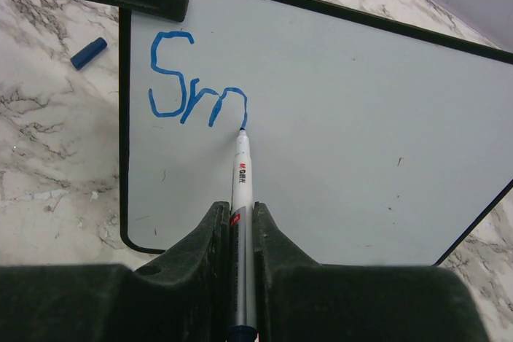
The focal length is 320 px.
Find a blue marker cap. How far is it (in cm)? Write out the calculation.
Location: (89, 53)
Edges: (73, 65), (105, 40)
Apparent size = √((105 − 73)² + (65 − 40)²) = 41 px
True size ≈ 4.2 cm
Depth = focal length × true size / apparent size = 320 × 4.2 / 41 = 32.8 cm
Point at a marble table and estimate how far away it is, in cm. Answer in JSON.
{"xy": [16, 138], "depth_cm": 27.9}
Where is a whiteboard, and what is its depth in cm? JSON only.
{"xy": [366, 138], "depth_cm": 21.1}
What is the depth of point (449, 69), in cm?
18.7
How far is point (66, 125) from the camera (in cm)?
29.4
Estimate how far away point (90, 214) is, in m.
0.28
